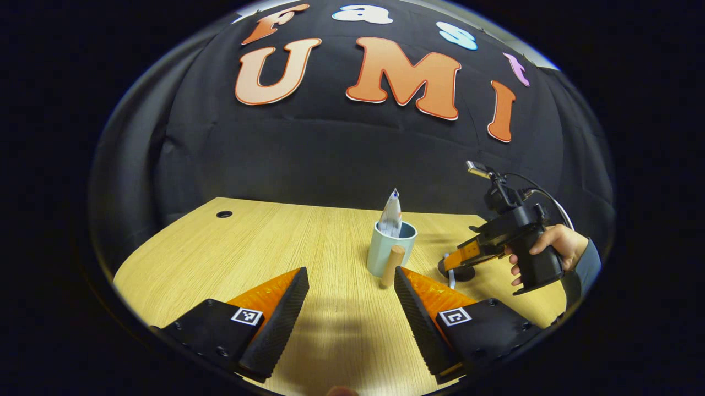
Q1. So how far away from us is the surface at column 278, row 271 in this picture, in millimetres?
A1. 285 mm.

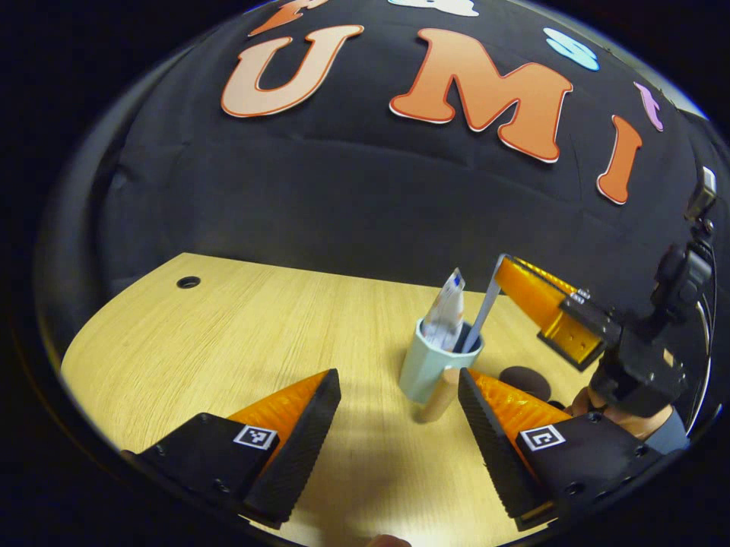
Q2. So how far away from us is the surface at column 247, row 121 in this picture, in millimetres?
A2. 369 mm.

